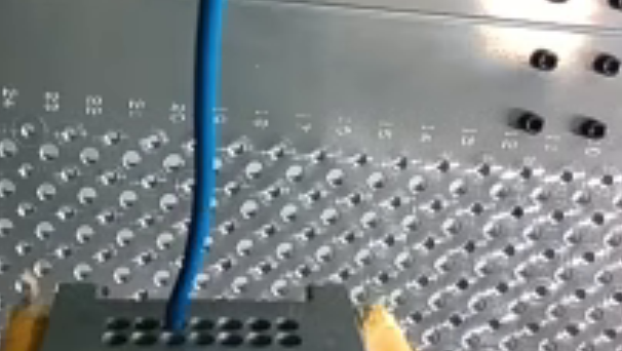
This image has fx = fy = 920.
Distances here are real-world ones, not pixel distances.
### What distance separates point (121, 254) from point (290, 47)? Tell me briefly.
I'd say 13.0 cm.

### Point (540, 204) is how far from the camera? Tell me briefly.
I'd say 47.4 cm.

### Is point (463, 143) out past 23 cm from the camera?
yes

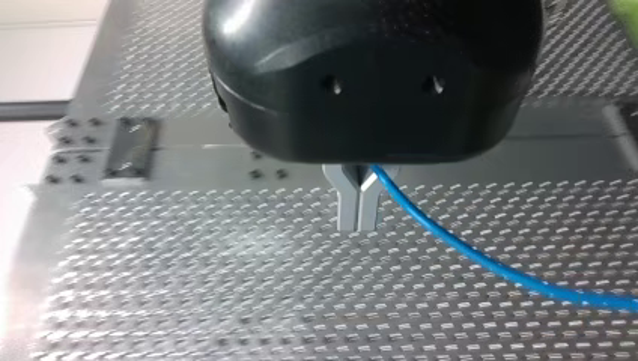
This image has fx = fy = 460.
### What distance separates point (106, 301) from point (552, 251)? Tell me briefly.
I'd say 45.5 cm.

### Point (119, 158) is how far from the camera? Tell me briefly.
I'd say 55.3 cm.

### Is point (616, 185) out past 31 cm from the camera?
yes

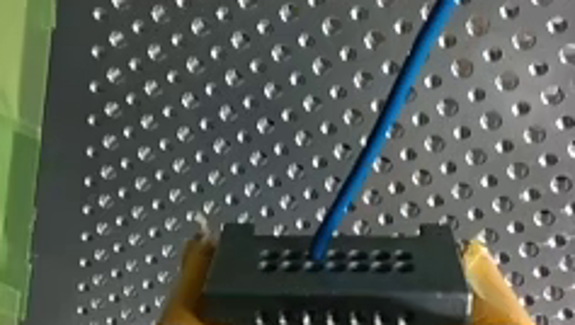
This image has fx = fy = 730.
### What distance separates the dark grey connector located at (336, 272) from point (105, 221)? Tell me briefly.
I'd say 32.1 cm.

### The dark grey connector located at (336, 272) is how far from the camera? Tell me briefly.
I'd say 12.0 cm.

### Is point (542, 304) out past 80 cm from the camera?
no

